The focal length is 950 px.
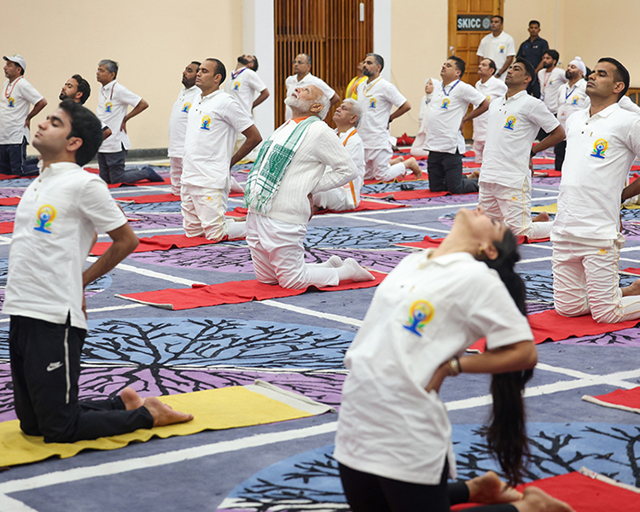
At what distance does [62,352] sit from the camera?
3.28 metres

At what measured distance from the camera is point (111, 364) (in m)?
4.44

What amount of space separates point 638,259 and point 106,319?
13.3 ft

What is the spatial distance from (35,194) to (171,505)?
1217 millimetres

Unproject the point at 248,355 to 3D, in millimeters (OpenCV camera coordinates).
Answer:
(-347, 484, 4625)

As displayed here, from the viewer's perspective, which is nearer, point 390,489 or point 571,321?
point 390,489

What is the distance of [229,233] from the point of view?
8.08 meters

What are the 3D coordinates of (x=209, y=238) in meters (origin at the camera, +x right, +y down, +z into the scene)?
(-0.94, -0.15, 8.05)

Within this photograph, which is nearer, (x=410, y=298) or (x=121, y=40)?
(x=410, y=298)

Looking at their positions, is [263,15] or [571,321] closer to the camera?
[571,321]

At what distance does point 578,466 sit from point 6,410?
7.17 ft

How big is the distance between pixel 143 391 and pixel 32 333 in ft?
2.89

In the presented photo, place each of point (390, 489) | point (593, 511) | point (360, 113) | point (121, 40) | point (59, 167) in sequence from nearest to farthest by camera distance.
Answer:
point (390, 489)
point (593, 511)
point (59, 167)
point (360, 113)
point (121, 40)

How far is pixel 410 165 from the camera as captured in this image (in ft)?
41.9

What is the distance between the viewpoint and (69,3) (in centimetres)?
1475

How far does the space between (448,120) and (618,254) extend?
6.21 m

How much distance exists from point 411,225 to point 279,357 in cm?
457

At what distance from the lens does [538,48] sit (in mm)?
18703

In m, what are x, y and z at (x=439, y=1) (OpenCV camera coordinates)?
(2.32, -4.97, 18.53)

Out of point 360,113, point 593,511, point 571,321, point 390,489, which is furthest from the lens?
point 360,113

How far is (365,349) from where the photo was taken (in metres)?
2.40

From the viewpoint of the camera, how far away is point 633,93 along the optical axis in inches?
721

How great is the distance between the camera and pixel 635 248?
7.69 metres
